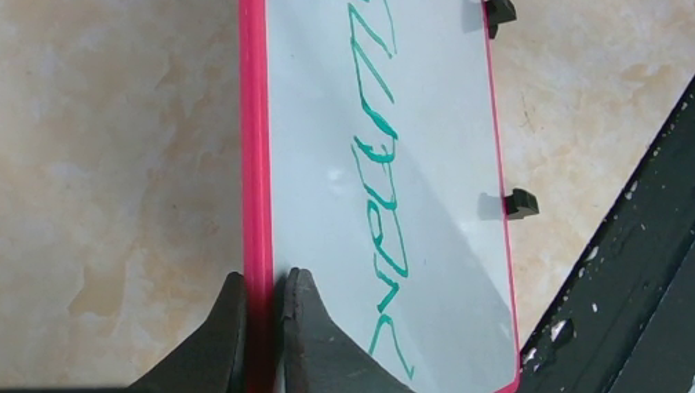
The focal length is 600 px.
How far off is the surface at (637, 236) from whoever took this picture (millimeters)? 479
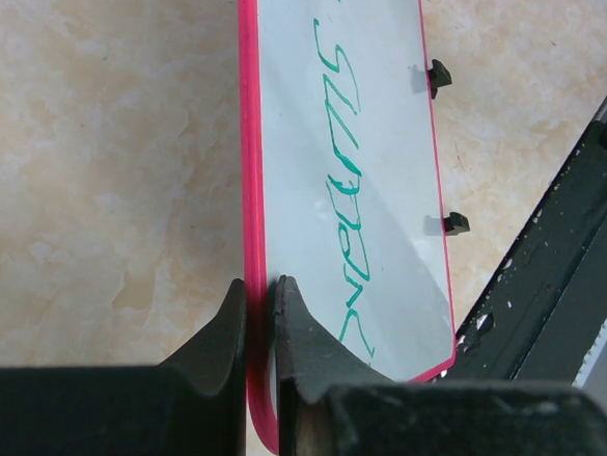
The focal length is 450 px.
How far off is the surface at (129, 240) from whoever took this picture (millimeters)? 351
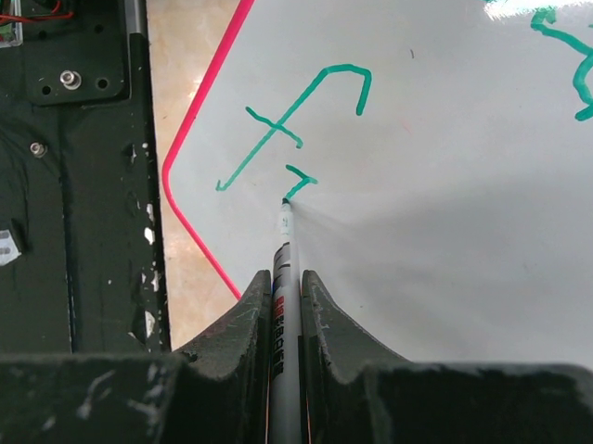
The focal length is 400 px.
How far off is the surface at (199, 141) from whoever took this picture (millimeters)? 216
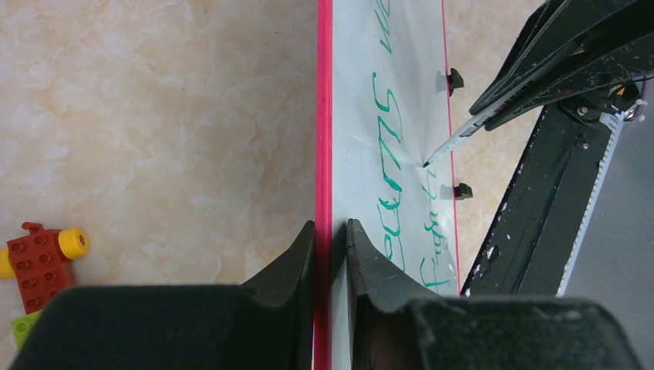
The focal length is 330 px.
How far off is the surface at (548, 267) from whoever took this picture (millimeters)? 433
